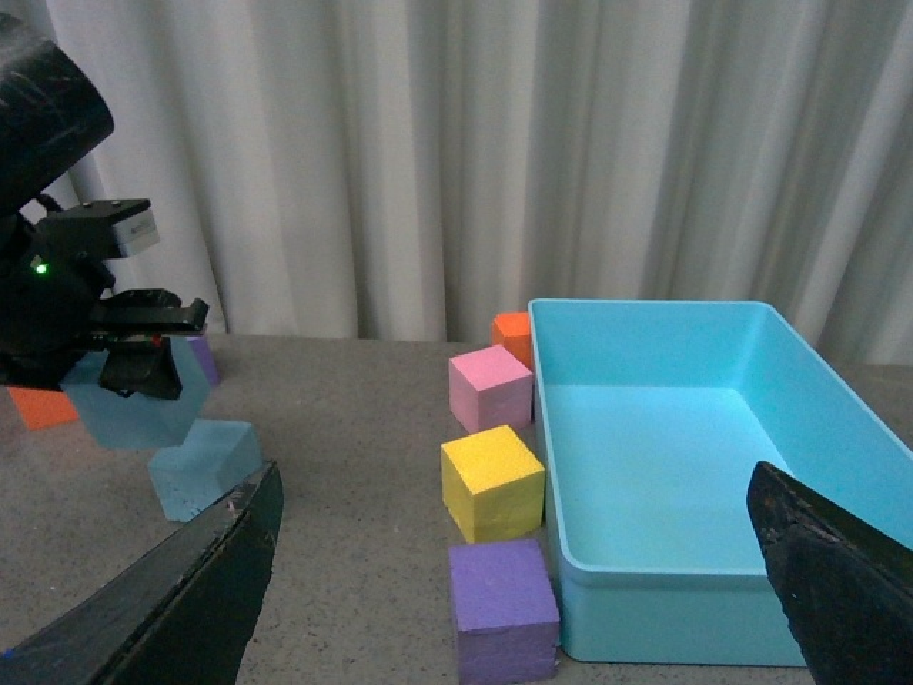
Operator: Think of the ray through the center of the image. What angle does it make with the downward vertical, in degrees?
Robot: 61°
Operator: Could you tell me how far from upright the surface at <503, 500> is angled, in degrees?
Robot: 1°
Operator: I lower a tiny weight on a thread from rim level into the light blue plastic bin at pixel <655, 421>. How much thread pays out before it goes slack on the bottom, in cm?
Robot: 9.8 cm
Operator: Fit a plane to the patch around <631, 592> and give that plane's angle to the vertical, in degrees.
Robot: 6°
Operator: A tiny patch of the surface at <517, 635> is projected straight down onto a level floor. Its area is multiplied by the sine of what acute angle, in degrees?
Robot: 2°
